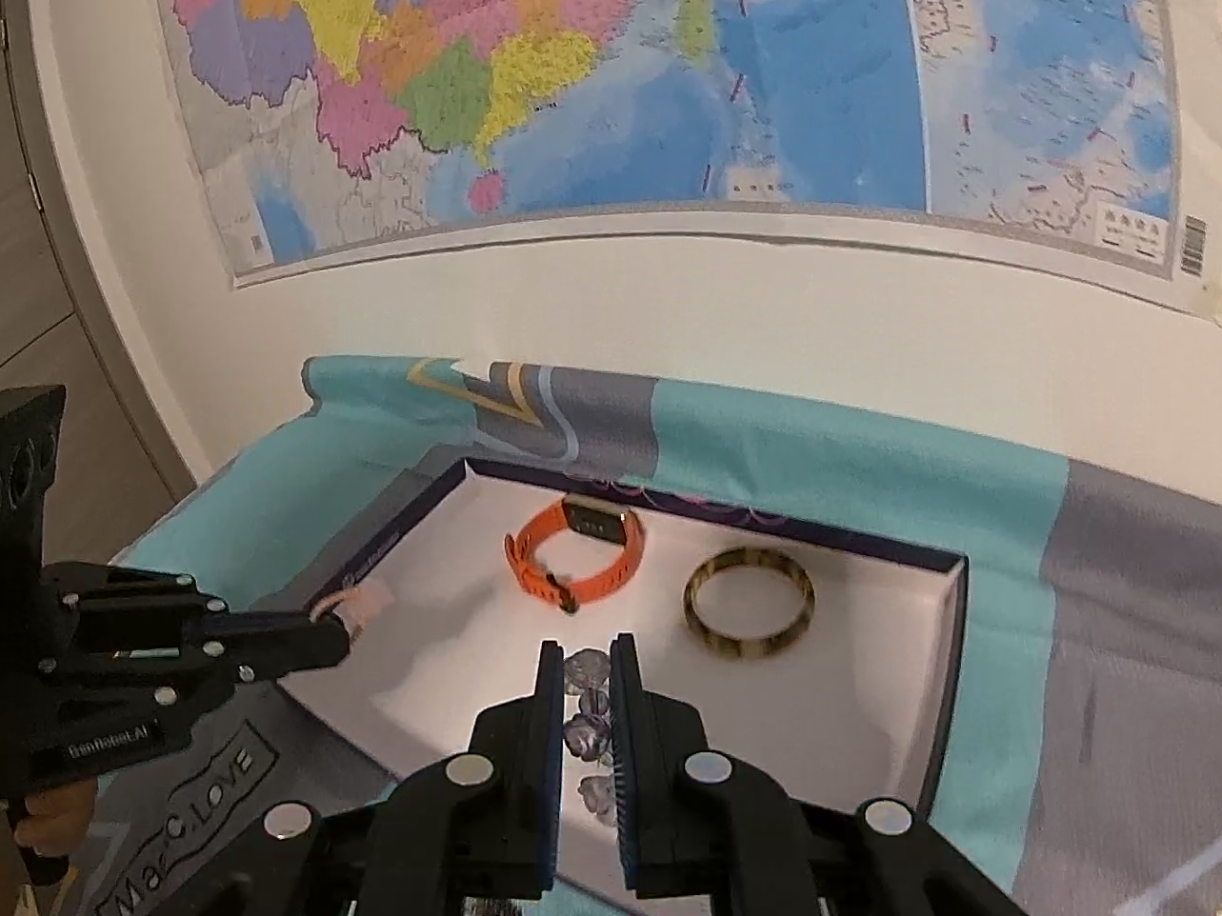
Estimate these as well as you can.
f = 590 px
Would you mind estimating how wide the orange watch is? [inches] The estimated width of the orange watch is 2.7 inches.
